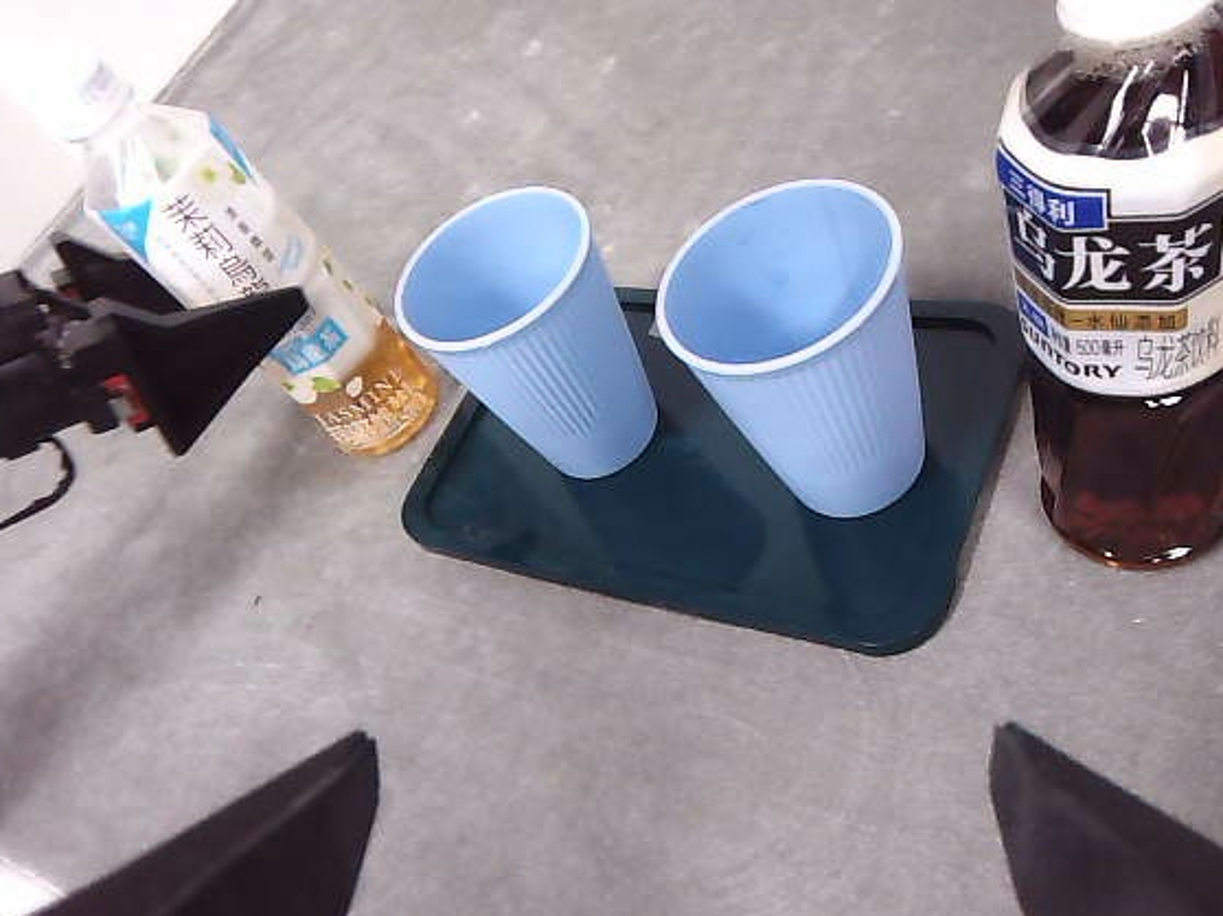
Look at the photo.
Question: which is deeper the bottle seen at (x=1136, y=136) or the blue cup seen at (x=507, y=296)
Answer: The blue cup is the farther one.

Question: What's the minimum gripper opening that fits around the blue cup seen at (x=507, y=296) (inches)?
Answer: Close to 2.8 inches.

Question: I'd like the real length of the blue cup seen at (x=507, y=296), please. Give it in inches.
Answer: 4.7 inches end to end.

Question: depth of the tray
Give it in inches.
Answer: Roughly 16.3 inches.

